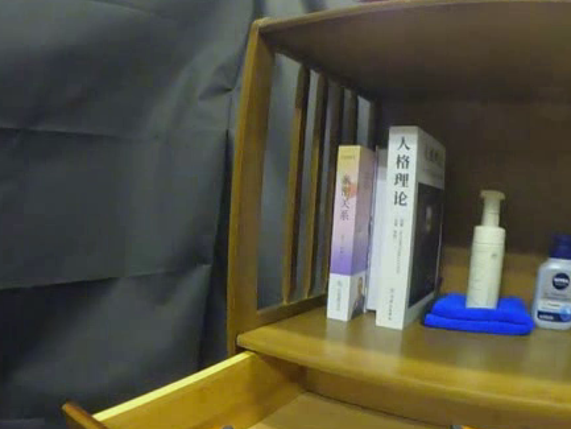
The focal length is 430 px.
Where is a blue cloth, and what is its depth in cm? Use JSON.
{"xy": [501, 320], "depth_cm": 49.5}
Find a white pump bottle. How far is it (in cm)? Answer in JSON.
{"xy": [489, 234], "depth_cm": 54.5}
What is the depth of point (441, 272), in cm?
67.2
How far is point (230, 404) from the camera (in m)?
0.40
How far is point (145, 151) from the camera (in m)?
0.88
